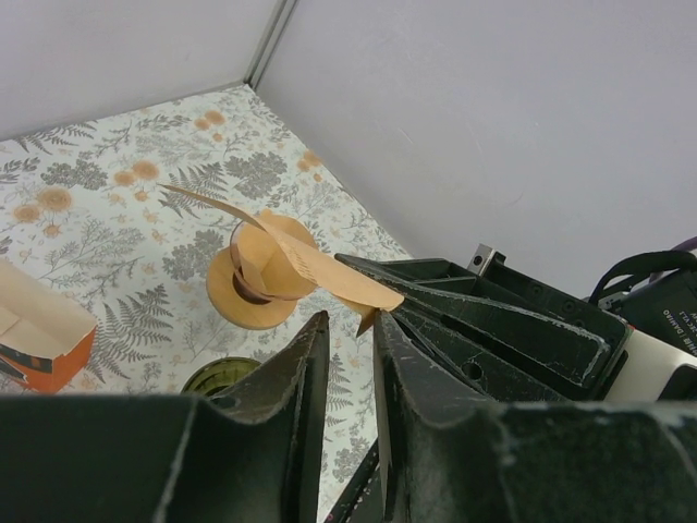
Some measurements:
Q: At what distance from the camera does the spot at (642, 196) appear? I need it in mm. Roughly is fine. Just the number.
A: 738
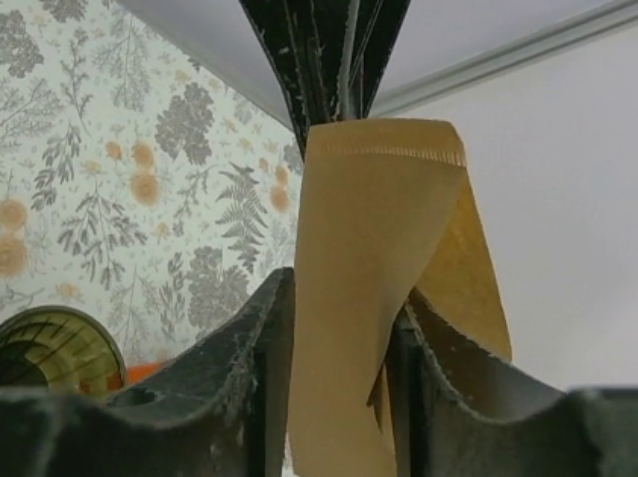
Q: At what distance from the camera does the spot at (278, 330) appear? I need it in mm. Roughly is fine. Just the number.
A: 105
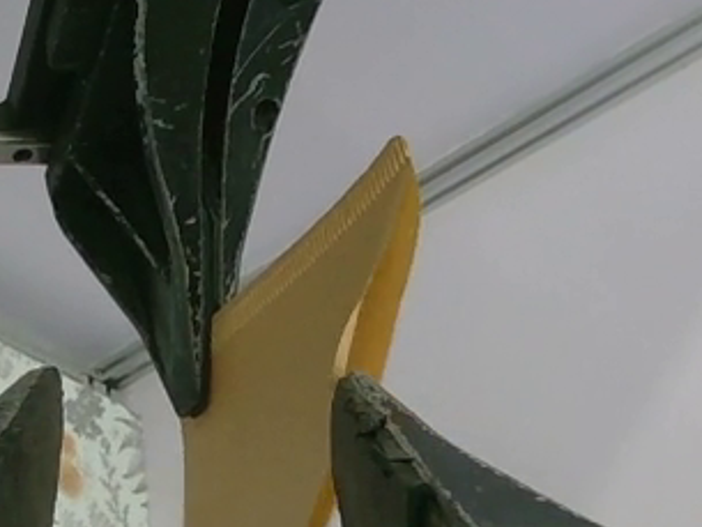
Q: At what distance from the camera does the spot at (426, 31) appear? I need it in mm. Roughly is fine. Just the number.
A: 829
